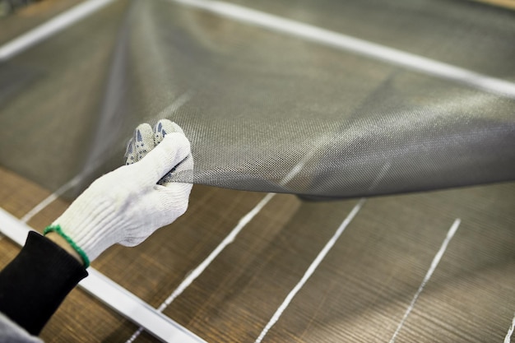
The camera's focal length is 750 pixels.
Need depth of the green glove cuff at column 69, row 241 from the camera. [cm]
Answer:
88.1 cm
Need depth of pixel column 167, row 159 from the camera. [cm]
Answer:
94.7 cm
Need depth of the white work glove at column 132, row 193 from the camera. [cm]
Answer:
90.2 cm
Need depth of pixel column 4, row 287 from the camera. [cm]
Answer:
86.5 cm
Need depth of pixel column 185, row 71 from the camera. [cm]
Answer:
124.5 cm
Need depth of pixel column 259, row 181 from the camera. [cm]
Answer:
98.4 cm
